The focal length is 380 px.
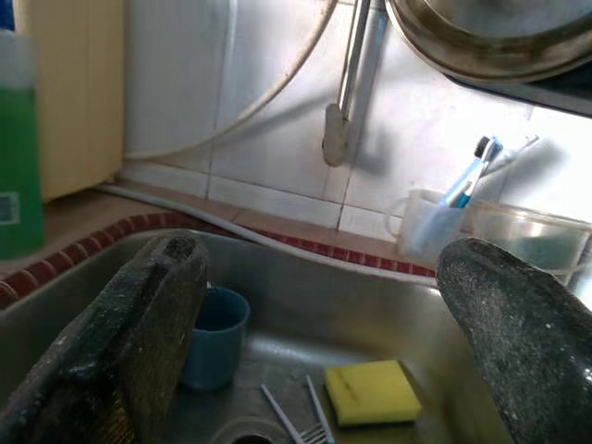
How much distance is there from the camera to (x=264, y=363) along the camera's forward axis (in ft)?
1.516

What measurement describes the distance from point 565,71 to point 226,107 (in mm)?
390

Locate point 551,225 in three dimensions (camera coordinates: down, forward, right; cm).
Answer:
(0.7, 37.7, 25.9)

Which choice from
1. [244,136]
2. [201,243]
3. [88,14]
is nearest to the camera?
[201,243]

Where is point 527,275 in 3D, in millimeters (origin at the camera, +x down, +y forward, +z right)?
(11, 74, 46)

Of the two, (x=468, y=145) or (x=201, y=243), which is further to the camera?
(x=468, y=145)

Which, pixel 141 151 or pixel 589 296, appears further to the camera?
pixel 141 151

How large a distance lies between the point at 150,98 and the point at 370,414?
18.86 inches

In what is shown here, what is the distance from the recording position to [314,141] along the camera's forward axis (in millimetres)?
492

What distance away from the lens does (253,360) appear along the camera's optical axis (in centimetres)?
46.2

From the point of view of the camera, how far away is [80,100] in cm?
39.4

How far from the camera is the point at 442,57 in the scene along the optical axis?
406 mm

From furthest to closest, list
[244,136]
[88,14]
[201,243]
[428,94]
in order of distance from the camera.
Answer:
[244,136], [428,94], [88,14], [201,243]

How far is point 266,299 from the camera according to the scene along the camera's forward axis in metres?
0.464

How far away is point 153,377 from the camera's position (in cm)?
6.8

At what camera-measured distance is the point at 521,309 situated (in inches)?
2.78

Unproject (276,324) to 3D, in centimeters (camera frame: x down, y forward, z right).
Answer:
(13.5, 47.4, -2.9)

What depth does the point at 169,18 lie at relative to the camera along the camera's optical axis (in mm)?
468

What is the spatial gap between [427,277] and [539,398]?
376 mm

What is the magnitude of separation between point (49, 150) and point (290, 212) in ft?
0.951

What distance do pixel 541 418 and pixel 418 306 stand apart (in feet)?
1.264

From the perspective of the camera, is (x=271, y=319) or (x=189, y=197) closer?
(x=271, y=319)

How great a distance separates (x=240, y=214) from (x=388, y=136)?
0.220 metres
